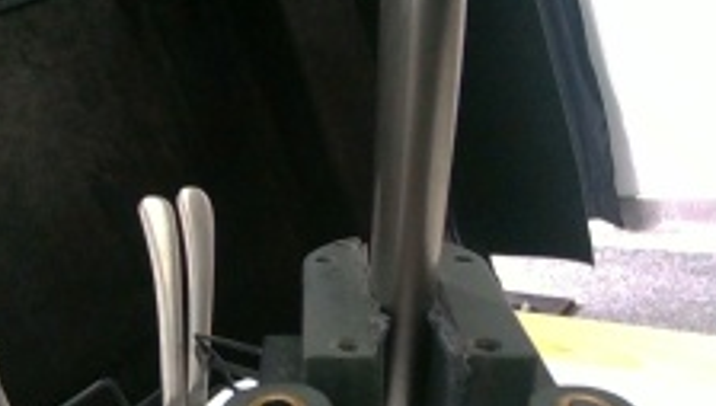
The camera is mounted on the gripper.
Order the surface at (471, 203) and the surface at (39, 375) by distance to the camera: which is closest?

surface at (39, 375)

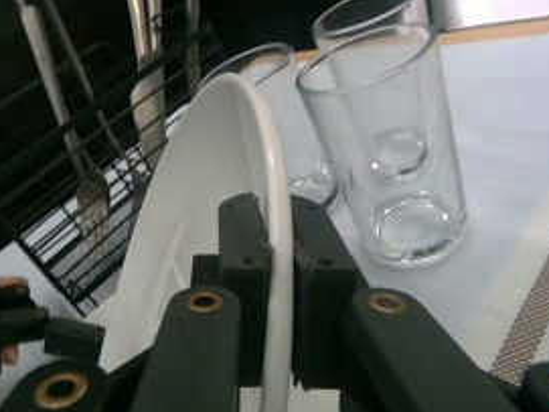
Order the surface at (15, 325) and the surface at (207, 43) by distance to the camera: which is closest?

surface at (15, 325)

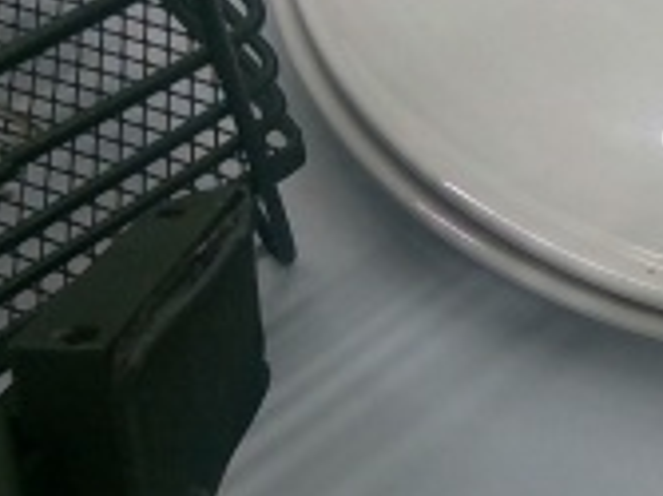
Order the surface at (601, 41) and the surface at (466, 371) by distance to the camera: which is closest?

surface at (466, 371)

